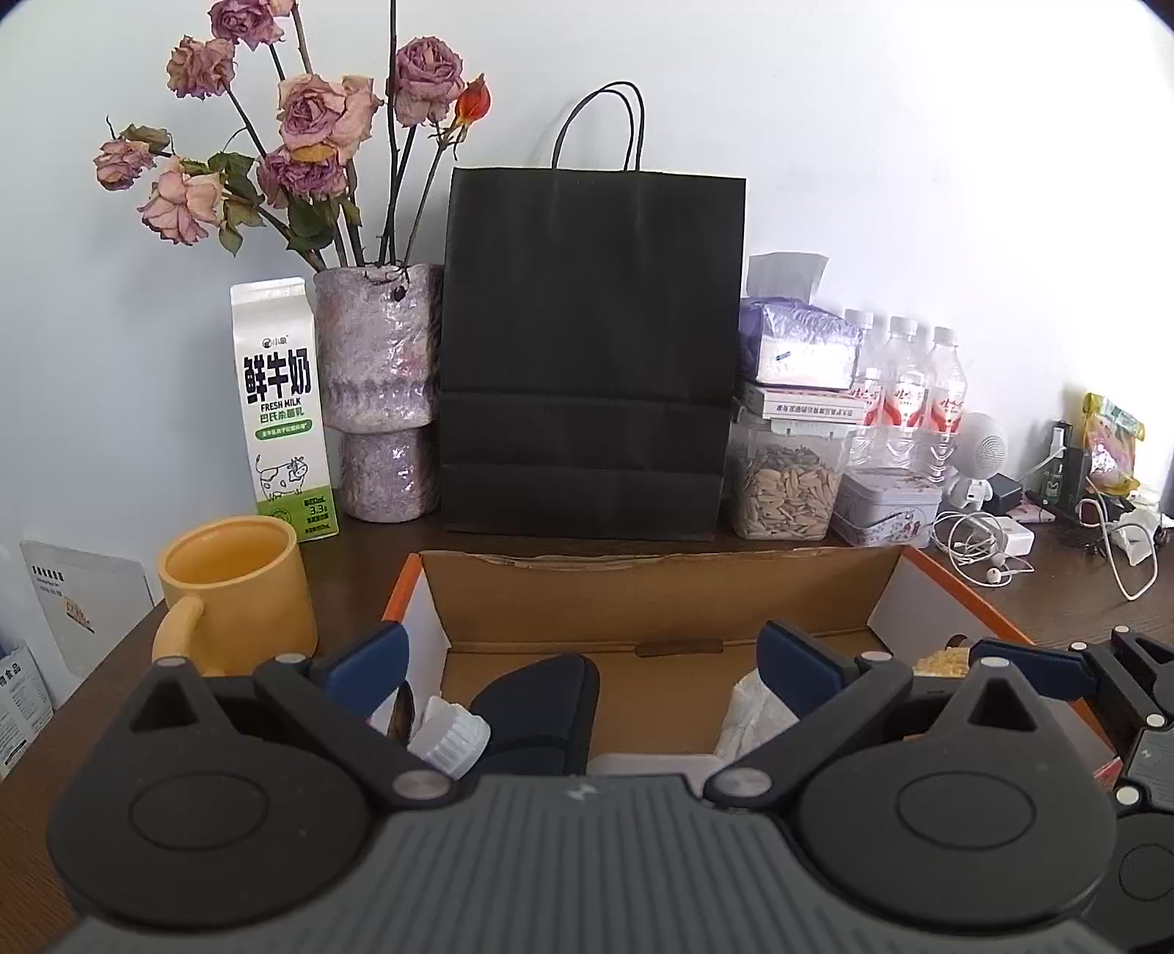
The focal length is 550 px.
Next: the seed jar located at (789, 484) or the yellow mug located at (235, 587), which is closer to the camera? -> The yellow mug
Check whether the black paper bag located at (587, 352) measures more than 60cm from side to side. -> No
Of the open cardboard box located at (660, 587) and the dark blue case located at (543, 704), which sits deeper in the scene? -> The open cardboard box
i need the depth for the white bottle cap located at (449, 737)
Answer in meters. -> 0.205m
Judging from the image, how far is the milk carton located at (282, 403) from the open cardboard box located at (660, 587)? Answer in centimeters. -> 33.7cm
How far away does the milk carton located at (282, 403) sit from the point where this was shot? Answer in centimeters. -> 40.8cm
